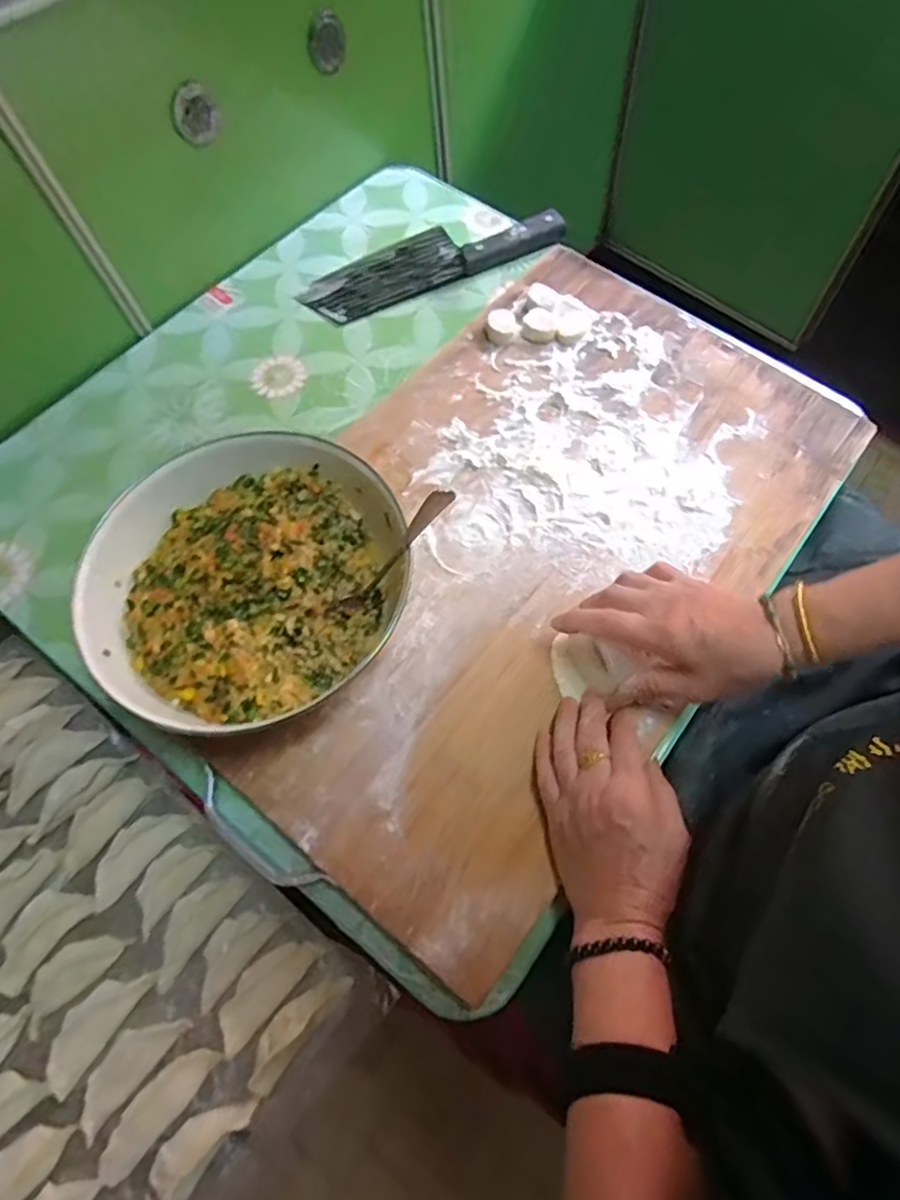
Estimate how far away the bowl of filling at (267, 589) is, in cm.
43.0
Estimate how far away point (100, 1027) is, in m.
0.378
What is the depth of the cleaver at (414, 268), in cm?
62.9
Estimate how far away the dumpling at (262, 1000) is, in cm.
40.8
